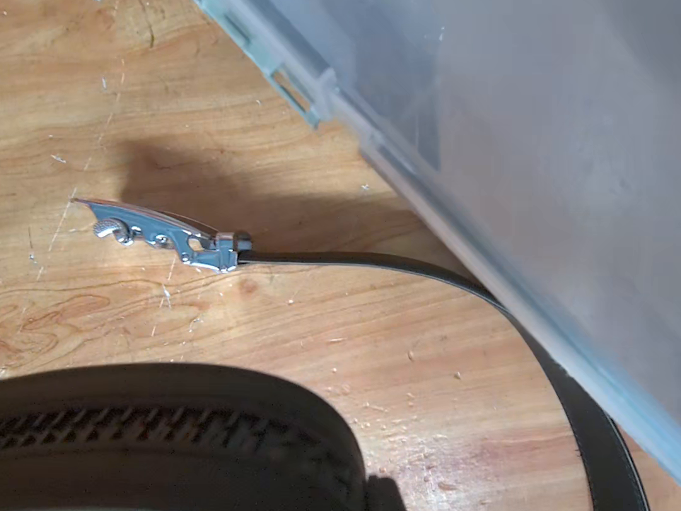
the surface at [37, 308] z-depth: 25.2 cm
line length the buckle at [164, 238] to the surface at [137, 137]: 6.1 cm
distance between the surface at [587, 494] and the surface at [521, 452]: 4.4 cm
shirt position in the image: Shirt not found
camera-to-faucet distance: Faucet not found
